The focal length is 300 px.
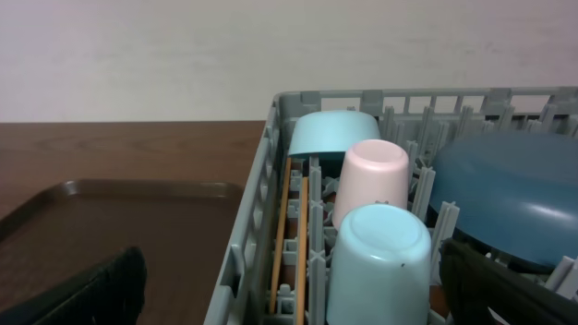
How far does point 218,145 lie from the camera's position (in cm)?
54.3

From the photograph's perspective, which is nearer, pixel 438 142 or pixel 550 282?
pixel 550 282

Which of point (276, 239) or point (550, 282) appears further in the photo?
point (276, 239)

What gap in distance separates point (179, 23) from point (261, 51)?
15.9 centimetres

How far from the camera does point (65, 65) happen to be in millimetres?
605

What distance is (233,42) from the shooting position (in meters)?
0.56

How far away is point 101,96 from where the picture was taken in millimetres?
632

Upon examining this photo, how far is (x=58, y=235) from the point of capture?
35.0 cm

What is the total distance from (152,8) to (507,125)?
2.011 ft

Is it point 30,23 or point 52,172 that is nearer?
point 52,172

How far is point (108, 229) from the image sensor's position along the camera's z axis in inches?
14.06

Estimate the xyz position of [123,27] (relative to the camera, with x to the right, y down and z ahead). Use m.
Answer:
(-0.314, -0.257, 0.558)

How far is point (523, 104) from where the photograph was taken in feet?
1.44

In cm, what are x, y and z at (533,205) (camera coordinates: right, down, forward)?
(18.6, 3.3, 22.7)

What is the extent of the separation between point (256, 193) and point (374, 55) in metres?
0.41

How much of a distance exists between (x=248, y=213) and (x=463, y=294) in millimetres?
164

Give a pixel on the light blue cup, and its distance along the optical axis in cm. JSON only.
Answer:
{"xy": [378, 263], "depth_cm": 17.5}

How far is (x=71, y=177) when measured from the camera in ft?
1.52
